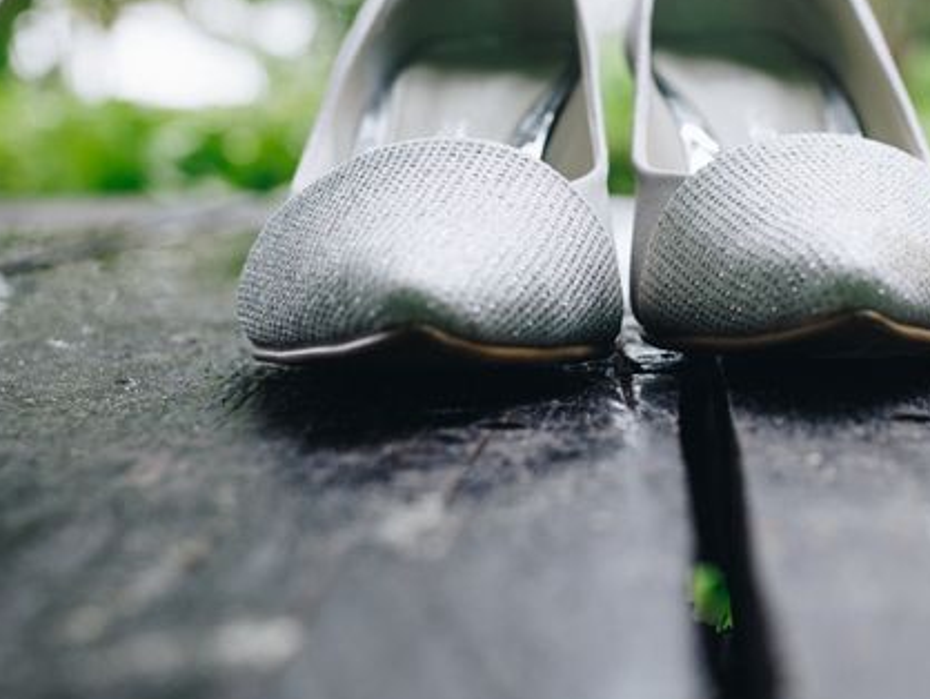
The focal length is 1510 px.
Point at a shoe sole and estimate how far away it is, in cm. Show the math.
Location: (430, 352)
Edges: (252, 348), (608, 352)
Apparent span = sqrt((608 - 252)**2 + (352 - 348)**2) = 356 px
Physical span ~ 7.2 cm
Depth = focal length * physical span / apparent span = 1510 * 7.2 / 356 = 30.5 cm
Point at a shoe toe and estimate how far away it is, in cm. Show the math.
Location: (434, 254)
Edges: (248, 259), (612, 250)
Apparent span = sqrt((612 - 248)**2 + (259 - 250)**2) = 364 px
Physical span ~ 7.8 cm
Depth = focal length * physical span / apparent span = 1510 * 7.8 / 364 = 32.4 cm
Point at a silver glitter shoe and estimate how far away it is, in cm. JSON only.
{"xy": [448, 168], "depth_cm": 33.9}
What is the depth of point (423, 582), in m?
0.24
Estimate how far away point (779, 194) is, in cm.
33.4
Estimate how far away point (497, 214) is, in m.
0.33
